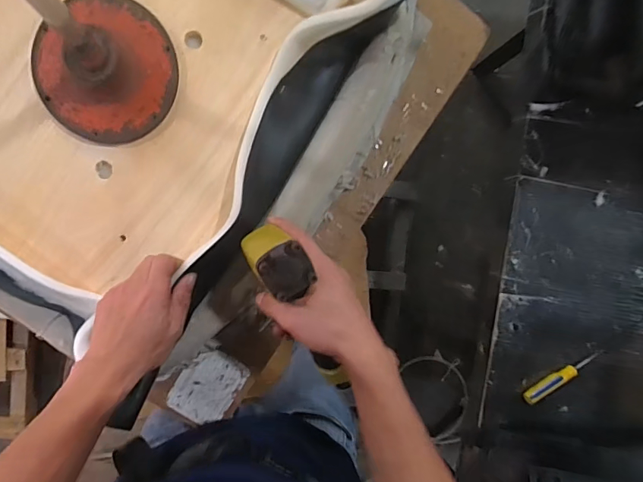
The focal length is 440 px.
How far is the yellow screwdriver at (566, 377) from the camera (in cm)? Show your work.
Edges: (524, 401), (602, 350)
True size across the line of sight ≈ 19.2 cm
Size in the image = √((602 - 524)² + (401 - 350)²) = 93 px
Distance from the camera = focal length · true size / size in the image = 440 · 19.2 / 93 = 90.8 cm
